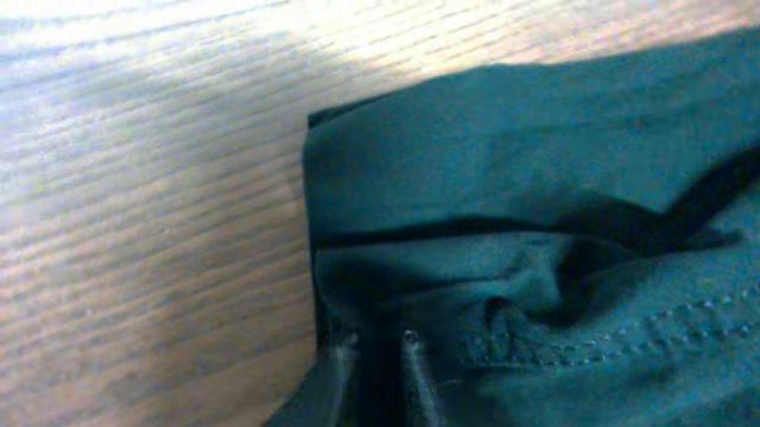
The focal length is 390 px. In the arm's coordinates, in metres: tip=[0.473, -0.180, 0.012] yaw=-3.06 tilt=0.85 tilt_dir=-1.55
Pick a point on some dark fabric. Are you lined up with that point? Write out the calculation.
Dark fabric: pixel (536, 178)
Spot straight below the gripper: (377, 352)
Offset right in the picture ≈ 0.055 m
Offset up in the picture ≈ 0.057 m
Picture right, in the arm's axes = (cos(yaw), sin(yaw)) = (cos(-3.06), sin(-3.06)) = (-0.997, -0.082)
Picture up, in the arm's axes = (-sin(yaw), cos(yaw)) = (0.082, -0.997)
Move = offset right · picture right + offset up · picture up = 0.055 · (-0.997, -0.082) + 0.057 · (0.082, -0.997) = (-0.050, -0.061) m
Goal = tip + move = (0.473, -0.180) + (-0.050, -0.061) = (0.423, -0.241) m
Length of the move = √((-0.050)² + (-0.061)²) = 0.079 m
Lined up (within 0.02 m)? 0.079 ≥ 0.02, so no
